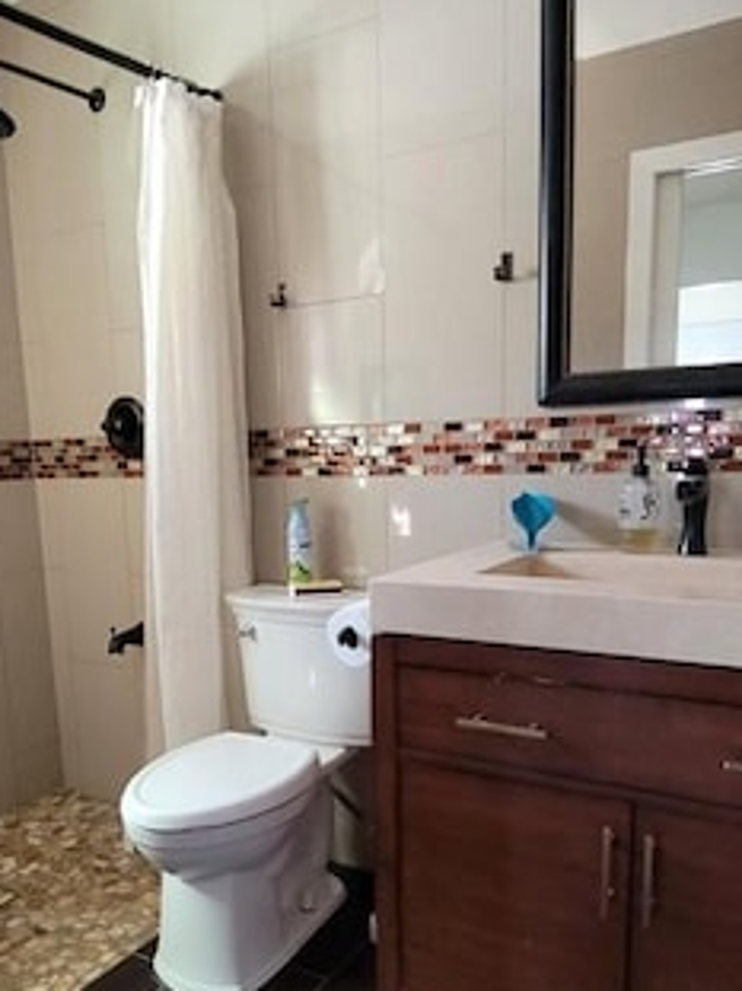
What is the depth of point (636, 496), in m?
1.573
